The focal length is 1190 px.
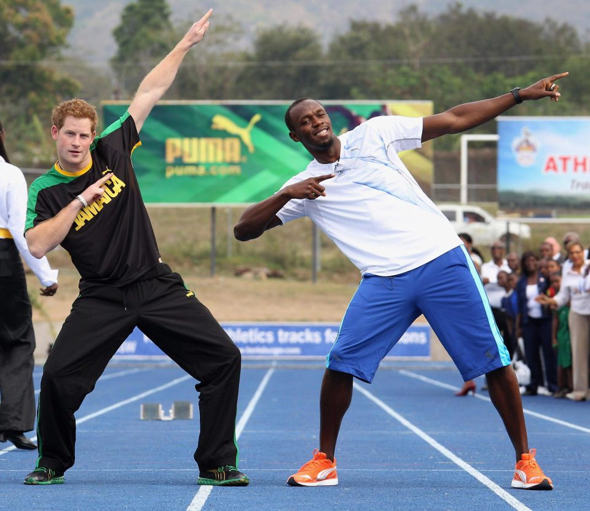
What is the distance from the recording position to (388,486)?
632 centimetres

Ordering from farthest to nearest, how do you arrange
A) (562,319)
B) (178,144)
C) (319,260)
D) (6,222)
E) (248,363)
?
(319,260) > (178,144) > (248,363) > (562,319) > (6,222)

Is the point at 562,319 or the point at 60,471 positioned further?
the point at 562,319

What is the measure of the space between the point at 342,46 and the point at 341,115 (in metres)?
43.1

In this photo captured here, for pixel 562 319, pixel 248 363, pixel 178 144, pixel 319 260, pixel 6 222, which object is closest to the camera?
pixel 6 222

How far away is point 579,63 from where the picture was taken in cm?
6638

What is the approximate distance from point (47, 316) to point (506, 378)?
22.5 m

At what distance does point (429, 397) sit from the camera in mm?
15578

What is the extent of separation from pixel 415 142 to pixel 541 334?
977cm

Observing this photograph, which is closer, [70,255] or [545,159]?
[70,255]

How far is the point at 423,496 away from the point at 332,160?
1830mm

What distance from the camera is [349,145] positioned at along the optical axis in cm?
636

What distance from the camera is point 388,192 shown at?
626cm

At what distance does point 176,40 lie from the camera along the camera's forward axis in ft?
228

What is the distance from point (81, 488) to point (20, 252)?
235 cm

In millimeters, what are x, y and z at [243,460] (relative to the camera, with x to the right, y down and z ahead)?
(-340, 1348, 7797)

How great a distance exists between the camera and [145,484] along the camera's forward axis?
20.7ft

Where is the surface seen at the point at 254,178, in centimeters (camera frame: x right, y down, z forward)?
(-108, -204, 3145)

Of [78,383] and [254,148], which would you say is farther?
[254,148]

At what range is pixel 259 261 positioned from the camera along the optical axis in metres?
43.6

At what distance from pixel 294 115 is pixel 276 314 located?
30.5 metres

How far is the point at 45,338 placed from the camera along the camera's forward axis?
2605 cm

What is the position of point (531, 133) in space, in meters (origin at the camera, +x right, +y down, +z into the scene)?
(6.01, -3.10, 30.19)
